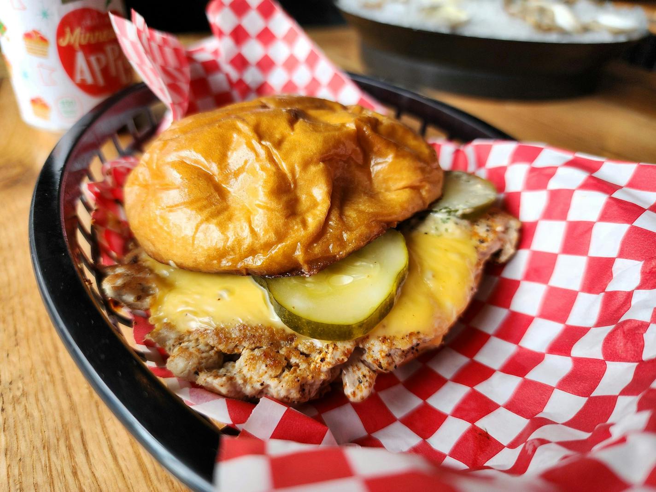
1. How much does the melted cheese slice at pixel [408, 315] measure along its longest side? Roughly is fine.
11 cm
2. How much does the pickle slice at pixel [343, 292] measure along its longest side? Roughly is fine.
5 cm
3. How much does the golden glazed bun crust at pixel [278, 185] measure along its longest side? Roughly is fine.
10 cm
